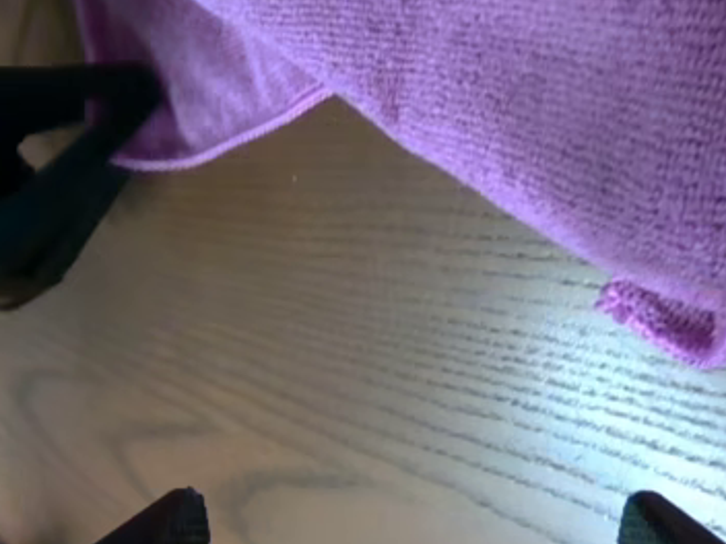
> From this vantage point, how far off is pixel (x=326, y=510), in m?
Approximately 0.247 metres.
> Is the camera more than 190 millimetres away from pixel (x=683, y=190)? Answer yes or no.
No.
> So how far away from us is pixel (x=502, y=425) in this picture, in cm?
Maybe 18.4 centimetres.
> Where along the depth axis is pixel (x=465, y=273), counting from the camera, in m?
I'd estimate 0.180 metres.
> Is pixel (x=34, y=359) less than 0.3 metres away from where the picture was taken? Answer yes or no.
No.
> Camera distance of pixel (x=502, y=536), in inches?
7.6 inches or so.
